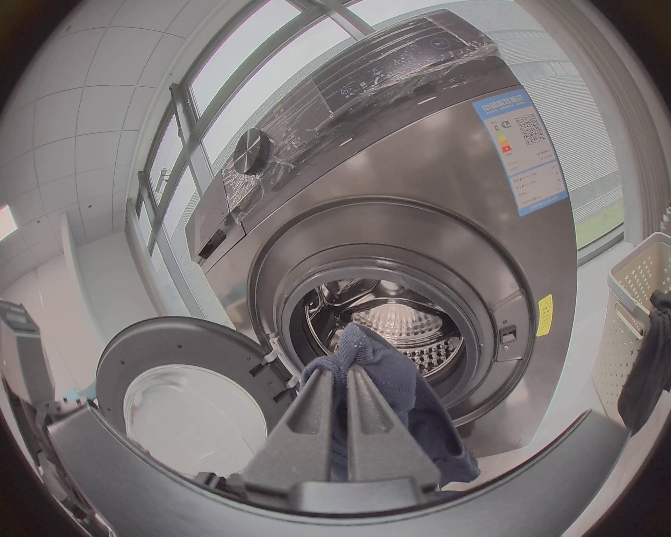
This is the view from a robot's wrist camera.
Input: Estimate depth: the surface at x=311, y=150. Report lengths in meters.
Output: 0.165 m.
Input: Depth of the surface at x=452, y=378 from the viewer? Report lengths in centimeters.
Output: 24.5 cm.
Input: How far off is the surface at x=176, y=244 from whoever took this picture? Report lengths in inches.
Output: 72.6 in.
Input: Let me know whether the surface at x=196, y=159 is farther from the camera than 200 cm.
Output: No.
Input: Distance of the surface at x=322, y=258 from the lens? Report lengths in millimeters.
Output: 225 mm.
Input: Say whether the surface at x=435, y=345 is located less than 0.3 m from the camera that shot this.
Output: No.
